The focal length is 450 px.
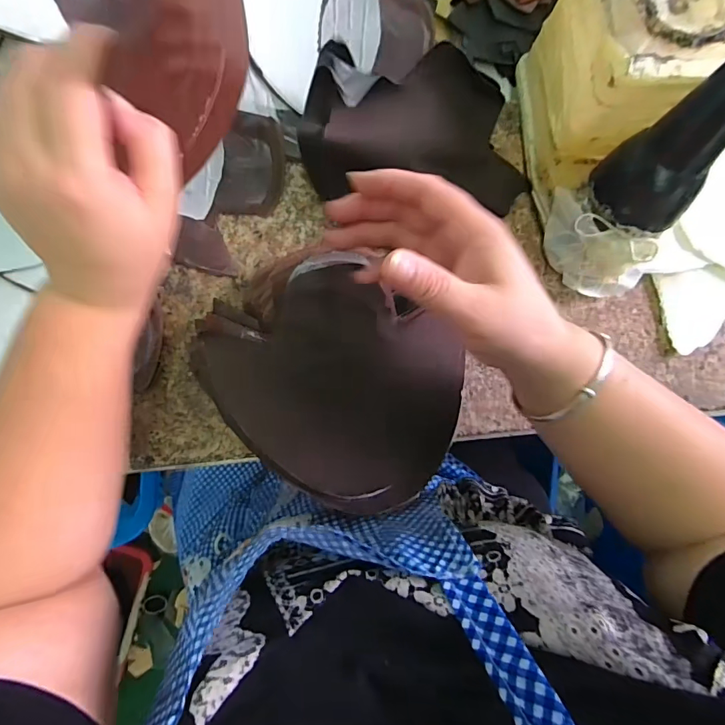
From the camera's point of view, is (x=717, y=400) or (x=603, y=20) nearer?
(x=603, y=20)

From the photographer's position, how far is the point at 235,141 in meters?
0.394

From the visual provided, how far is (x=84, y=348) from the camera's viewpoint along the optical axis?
0.230 meters

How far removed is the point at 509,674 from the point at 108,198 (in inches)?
10.83

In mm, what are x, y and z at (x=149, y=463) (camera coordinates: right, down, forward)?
(-185, 88, 374)

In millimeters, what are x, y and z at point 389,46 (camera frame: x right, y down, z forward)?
(22, -285, 422)

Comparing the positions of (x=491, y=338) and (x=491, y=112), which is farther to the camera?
(x=491, y=112)

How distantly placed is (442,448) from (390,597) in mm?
123

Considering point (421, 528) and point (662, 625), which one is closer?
point (662, 625)

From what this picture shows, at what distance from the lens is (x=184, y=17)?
0.735ft

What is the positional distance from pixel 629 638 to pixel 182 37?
14.01 inches

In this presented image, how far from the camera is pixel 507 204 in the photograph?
40.0 centimetres

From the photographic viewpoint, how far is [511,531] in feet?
0.930

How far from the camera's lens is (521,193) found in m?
0.411

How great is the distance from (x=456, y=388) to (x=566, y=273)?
15.8 cm

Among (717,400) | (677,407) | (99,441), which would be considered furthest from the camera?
(717,400)

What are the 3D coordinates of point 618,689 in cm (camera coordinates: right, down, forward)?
(10.6, 13.7, 19.2)

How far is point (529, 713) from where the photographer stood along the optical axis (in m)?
0.186

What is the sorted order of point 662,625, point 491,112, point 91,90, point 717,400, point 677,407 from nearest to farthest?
1. point 91,90
2. point 662,625
3. point 677,407
4. point 491,112
5. point 717,400

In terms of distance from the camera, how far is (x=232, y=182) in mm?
397

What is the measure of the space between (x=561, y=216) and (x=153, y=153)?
31.6cm

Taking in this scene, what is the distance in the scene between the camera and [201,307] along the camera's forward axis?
39.0 centimetres

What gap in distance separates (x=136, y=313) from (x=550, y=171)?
0.340 m
